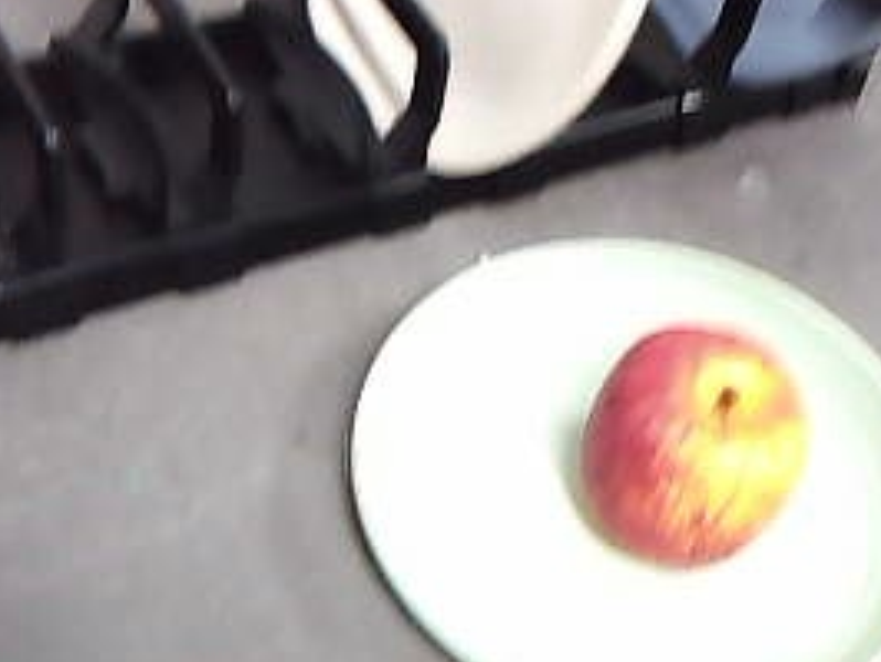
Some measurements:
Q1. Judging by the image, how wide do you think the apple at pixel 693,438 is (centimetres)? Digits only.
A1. 6.7

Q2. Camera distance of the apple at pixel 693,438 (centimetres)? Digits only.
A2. 46.0

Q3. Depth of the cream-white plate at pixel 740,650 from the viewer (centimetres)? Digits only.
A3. 48.9

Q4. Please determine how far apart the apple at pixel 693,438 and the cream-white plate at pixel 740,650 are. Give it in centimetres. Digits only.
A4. 7.5

